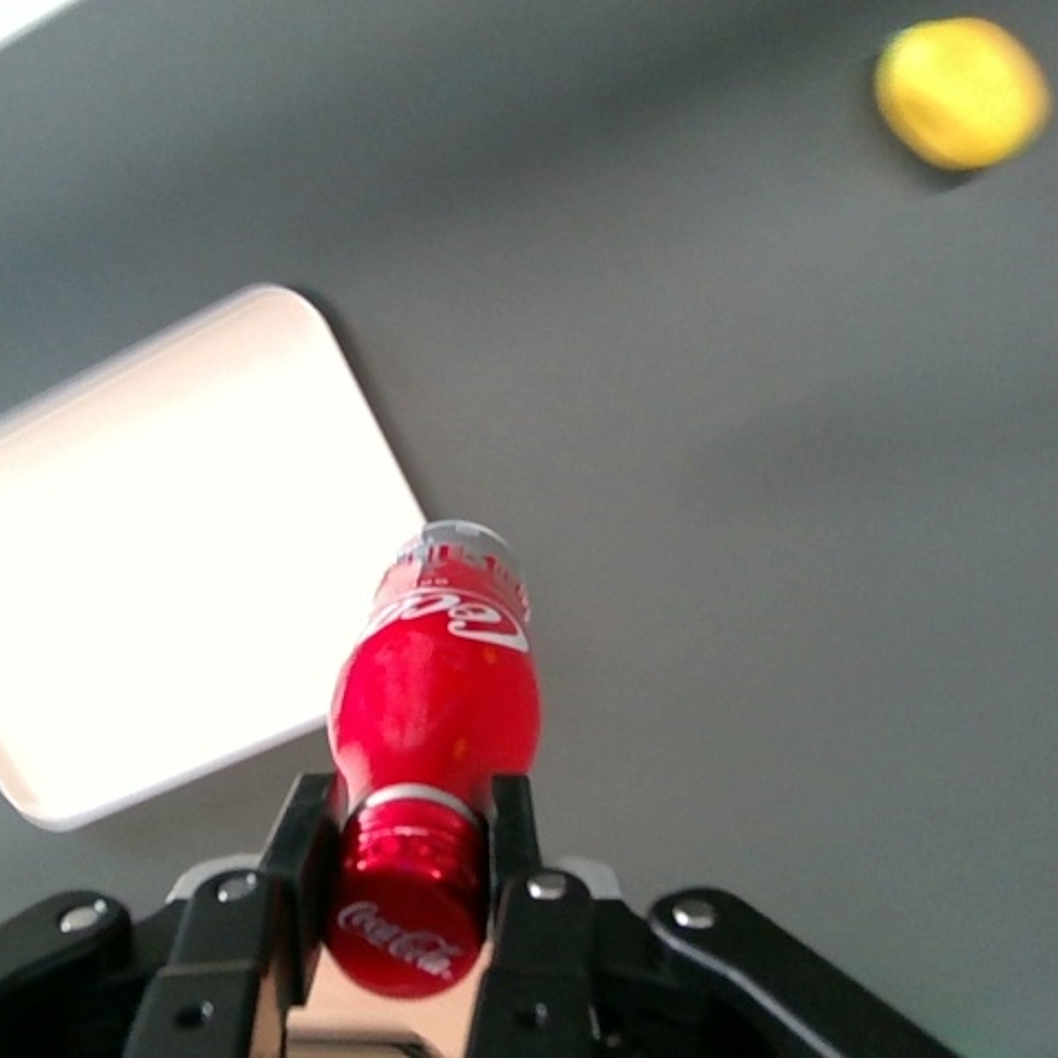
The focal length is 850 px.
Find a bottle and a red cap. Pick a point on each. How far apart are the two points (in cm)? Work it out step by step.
Bottle: at (433, 717), depth ~ 15.7 cm
Red cap: at (408, 898), depth ~ 12.0 cm
Offset in the image plane ~ 1.8 cm
Depth offset = 15.7 - 12.0 = 3.7 cm
Total distance = sqrt(offset in the image plane**2 + depth offset**2) = sqrt(1.8**2 + 3.7**2) = 4.1 cm
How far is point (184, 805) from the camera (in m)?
0.601
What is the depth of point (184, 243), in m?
0.517
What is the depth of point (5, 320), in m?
0.540
